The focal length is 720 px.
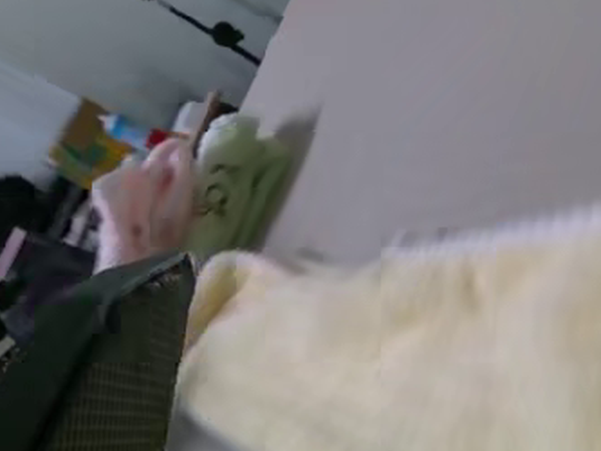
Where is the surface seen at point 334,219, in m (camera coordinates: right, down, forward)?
(0.022, -0.004, 0.443)

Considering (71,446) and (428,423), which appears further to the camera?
(428,423)

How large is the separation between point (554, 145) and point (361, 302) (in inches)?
4.41

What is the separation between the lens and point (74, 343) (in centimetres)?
7.2

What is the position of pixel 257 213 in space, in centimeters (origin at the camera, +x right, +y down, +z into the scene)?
(-3.4, -1.0, 58.7)

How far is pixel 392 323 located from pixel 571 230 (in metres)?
0.093

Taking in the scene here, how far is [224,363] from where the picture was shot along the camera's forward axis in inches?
16.17

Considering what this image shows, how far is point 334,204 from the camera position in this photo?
0.454 metres

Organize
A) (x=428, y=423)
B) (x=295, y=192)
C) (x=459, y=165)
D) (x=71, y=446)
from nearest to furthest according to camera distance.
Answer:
(x=71, y=446)
(x=428, y=423)
(x=459, y=165)
(x=295, y=192)

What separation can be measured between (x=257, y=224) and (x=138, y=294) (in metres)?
0.503

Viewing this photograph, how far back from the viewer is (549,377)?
0.200m

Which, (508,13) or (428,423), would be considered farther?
(508,13)

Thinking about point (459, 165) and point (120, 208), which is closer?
point (459, 165)

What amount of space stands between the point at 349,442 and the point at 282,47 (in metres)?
0.607

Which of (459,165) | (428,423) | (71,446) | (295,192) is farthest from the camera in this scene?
(295,192)

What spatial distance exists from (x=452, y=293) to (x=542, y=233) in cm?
4.3

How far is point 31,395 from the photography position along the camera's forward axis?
0.215ft

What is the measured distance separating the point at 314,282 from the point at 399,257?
0.220 feet

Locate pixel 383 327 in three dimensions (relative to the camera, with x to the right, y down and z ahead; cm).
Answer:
(3.5, 4.3, 29.9)

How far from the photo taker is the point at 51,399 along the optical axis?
6.5 cm

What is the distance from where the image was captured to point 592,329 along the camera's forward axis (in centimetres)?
19.3

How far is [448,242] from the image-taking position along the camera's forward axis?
0.989 ft

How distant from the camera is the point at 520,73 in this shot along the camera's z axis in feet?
1.020
